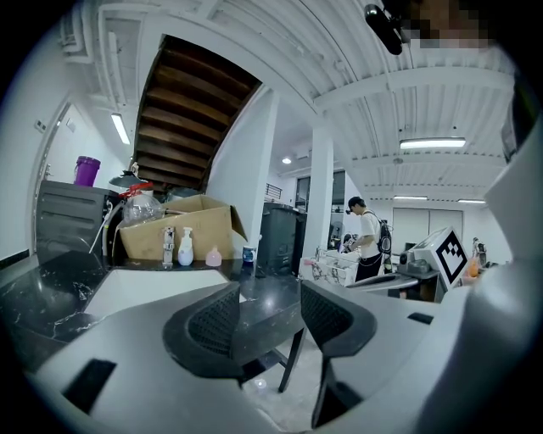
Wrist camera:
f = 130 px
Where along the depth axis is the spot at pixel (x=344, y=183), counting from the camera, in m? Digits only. 4.94
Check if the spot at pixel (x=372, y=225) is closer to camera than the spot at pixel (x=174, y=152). Yes
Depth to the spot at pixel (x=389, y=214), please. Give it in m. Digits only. 4.63
